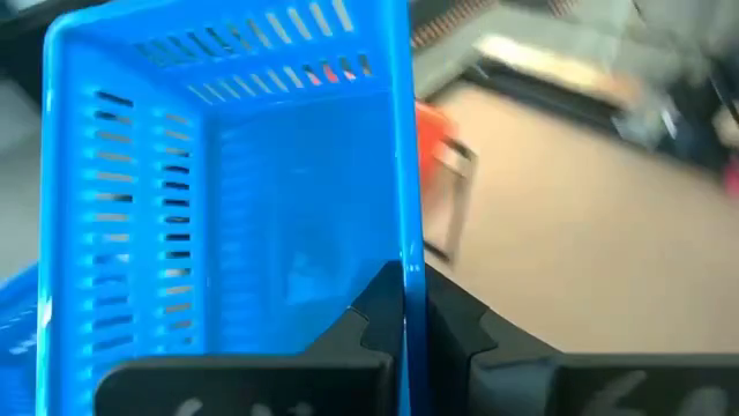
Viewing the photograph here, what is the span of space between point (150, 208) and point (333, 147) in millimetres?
83

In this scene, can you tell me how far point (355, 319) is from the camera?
2.74 inches

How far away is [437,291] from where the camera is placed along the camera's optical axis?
8.3 cm

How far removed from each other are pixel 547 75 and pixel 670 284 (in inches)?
15.74

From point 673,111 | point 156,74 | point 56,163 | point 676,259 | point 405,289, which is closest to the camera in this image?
point 405,289

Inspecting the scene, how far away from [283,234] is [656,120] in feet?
1.959

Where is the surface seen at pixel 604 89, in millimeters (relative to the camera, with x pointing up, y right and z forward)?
(200, 381, 608)

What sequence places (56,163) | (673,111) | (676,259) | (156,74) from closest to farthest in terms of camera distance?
(56,163)
(156,74)
(676,259)
(673,111)

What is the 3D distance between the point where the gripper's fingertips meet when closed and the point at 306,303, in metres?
0.071

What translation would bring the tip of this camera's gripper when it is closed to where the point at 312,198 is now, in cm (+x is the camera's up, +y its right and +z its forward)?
(2.5, -3.8, 6.1)

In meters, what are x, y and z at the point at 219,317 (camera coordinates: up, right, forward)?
(-0.049, -0.071, 0.173)

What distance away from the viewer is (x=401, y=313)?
0.073 metres

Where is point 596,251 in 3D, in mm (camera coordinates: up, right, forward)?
(-48, 270, 448)

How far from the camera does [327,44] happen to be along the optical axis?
15.4 cm

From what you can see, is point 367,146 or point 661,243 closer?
point 367,146

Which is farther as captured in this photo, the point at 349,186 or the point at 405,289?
the point at 349,186

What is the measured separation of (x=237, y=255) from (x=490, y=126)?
0.525 m

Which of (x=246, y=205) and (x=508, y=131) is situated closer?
(x=246, y=205)

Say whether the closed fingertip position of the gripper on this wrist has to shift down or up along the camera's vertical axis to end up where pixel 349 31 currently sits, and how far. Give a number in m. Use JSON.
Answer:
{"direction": "up", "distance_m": 0.090}

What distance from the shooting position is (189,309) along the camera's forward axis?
0.169 meters

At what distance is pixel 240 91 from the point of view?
17.8cm

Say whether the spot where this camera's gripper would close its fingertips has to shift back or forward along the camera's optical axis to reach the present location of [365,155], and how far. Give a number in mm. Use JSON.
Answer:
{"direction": "forward", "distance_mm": 58}

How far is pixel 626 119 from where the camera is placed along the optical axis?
55.8cm

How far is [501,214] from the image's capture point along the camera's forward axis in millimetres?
497

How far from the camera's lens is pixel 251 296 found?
0.171 m

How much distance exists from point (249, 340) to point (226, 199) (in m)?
0.067

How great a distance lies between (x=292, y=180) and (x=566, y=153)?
1.646ft
